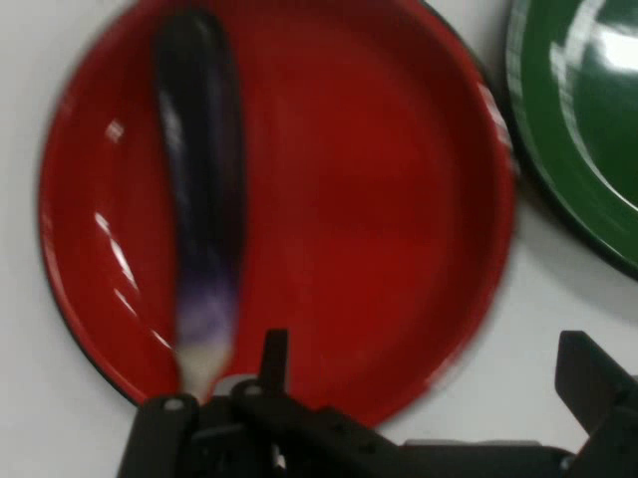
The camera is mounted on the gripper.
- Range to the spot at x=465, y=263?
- 30.4 cm.
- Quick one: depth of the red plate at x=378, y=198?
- 32.2 cm.
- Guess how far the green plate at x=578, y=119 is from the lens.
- 30.7 cm.
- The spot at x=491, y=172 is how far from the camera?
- 29.9 cm.
